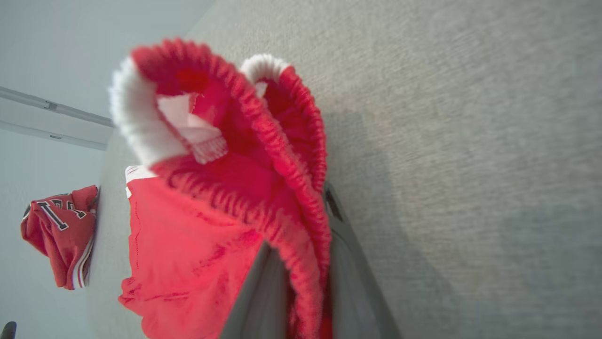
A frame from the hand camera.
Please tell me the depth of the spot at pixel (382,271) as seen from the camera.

About 9.3 cm.

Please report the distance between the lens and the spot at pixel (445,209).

About 8.3 cm.

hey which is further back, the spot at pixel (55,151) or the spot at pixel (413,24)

The spot at pixel (55,151).

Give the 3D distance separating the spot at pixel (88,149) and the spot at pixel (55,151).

About 9.1 cm.

